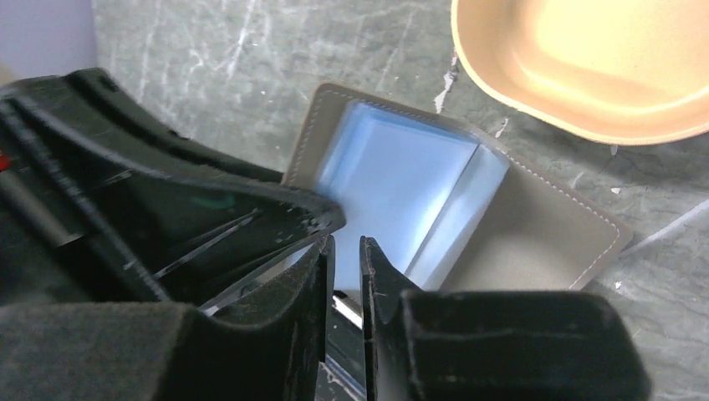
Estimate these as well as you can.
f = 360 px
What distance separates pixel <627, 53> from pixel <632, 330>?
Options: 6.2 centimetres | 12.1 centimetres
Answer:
12.1 centimetres
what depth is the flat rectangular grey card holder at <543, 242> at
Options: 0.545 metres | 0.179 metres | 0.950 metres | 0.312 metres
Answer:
0.179 metres
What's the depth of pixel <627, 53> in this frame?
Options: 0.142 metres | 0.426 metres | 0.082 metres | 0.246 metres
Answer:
0.142 metres
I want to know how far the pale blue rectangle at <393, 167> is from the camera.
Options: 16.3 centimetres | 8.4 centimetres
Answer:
16.3 centimetres
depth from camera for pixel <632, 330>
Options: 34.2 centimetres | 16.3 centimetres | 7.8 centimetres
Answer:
16.3 centimetres
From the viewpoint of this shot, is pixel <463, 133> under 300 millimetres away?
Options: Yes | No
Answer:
Yes
